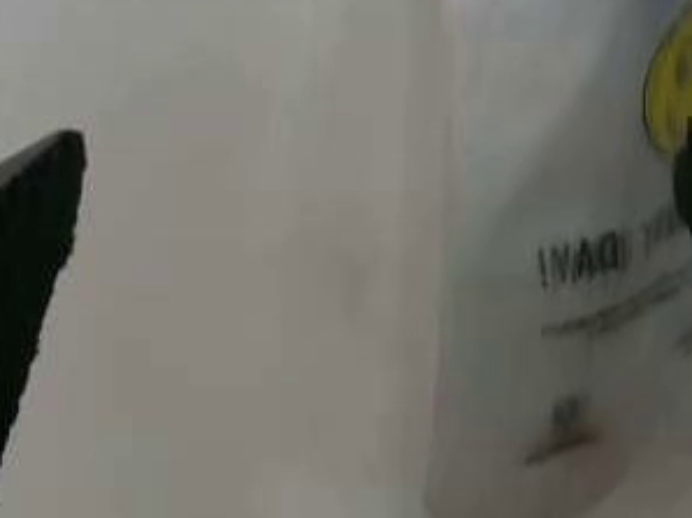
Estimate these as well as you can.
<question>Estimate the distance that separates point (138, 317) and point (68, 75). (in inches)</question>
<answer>3.6 inches</answer>
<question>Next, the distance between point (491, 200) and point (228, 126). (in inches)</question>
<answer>Looks like 4.7 inches.</answer>
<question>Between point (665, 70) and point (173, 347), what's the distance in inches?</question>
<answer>Roughly 9.7 inches.</answer>
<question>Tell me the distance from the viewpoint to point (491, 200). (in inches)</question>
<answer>About 13.0 inches from the camera.</answer>
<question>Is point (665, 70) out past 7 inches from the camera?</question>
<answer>Yes</answer>
